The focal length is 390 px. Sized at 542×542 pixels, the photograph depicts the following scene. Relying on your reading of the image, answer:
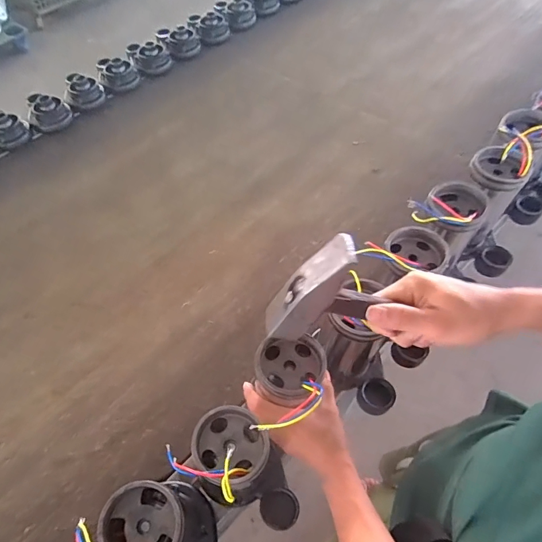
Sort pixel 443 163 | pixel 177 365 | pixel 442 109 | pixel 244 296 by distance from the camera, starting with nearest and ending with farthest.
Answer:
1. pixel 177 365
2. pixel 244 296
3. pixel 443 163
4. pixel 442 109

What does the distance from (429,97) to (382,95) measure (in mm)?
122

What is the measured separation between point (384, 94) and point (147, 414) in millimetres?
1075

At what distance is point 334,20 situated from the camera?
1.49 metres

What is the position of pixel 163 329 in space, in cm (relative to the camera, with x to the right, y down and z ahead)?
(-21.0, 11.6, 72.5)

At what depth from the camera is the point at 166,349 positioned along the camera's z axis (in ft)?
2.29

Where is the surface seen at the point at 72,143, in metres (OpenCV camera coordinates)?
(-0.562, -0.353, 1.088)

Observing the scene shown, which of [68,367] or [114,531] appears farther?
[68,367]

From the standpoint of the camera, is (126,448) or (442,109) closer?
(126,448)

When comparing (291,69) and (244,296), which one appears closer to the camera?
(244,296)

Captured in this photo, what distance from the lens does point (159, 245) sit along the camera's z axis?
2.792 feet

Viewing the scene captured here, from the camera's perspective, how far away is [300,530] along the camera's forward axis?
1135 millimetres

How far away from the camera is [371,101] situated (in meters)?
1.18

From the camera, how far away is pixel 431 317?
0.35 meters

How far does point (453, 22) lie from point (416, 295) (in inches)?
56.59

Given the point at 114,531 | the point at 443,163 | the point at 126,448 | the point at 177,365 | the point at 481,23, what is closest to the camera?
the point at 114,531

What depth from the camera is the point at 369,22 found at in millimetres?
1514

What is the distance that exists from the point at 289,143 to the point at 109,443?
84.2cm

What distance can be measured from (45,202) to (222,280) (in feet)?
1.68

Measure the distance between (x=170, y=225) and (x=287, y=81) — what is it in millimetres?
660

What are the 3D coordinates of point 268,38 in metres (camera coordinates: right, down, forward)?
(-0.018, -0.765, 1.408)

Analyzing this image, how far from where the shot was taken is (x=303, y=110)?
118.0 cm

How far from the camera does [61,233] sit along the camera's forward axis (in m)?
0.87
